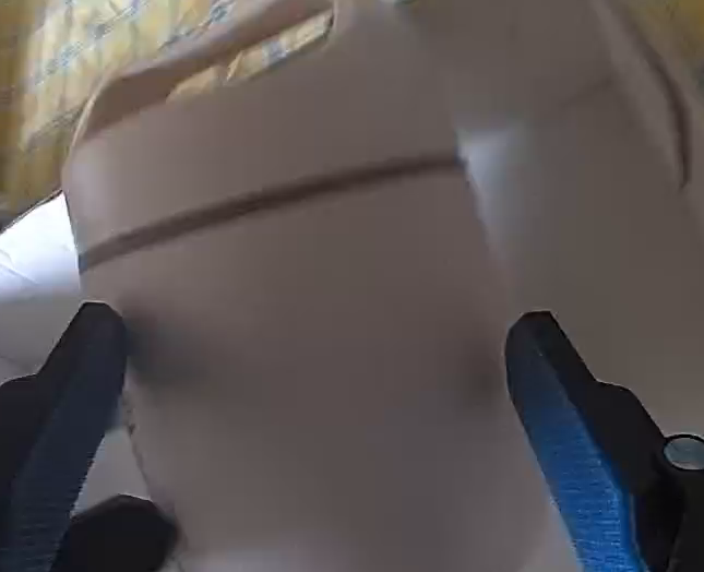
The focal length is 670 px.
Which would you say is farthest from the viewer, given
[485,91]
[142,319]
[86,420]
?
[485,91]

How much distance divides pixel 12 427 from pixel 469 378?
2.97 inches

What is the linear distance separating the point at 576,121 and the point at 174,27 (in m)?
0.208

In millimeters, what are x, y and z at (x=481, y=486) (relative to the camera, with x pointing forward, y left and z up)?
(120, -24, -38)

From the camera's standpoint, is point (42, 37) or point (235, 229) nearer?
point (235, 229)

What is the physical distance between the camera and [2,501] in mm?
72

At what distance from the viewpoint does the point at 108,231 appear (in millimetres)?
118

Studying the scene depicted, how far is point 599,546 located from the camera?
8.2 cm

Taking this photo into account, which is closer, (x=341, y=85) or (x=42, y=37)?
(x=341, y=85)

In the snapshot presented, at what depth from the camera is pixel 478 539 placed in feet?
0.392

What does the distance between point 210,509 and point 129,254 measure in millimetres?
49

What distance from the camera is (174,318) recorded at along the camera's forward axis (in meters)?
0.114

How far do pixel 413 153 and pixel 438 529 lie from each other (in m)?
0.068

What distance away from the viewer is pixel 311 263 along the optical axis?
110mm

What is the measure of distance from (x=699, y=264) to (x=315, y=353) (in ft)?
0.403

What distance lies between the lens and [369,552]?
11.4 cm

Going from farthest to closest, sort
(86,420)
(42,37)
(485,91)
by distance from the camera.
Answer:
1. (42,37)
2. (485,91)
3. (86,420)

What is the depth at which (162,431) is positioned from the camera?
0.396 feet

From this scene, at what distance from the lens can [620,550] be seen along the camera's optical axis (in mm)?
76

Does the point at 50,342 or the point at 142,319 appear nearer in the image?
the point at 142,319

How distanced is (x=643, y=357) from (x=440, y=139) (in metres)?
0.101

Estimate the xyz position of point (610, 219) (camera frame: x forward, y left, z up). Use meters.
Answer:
(0.190, -0.077, 0.017)

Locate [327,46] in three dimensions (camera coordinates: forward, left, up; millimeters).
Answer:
(113, 4, 42)
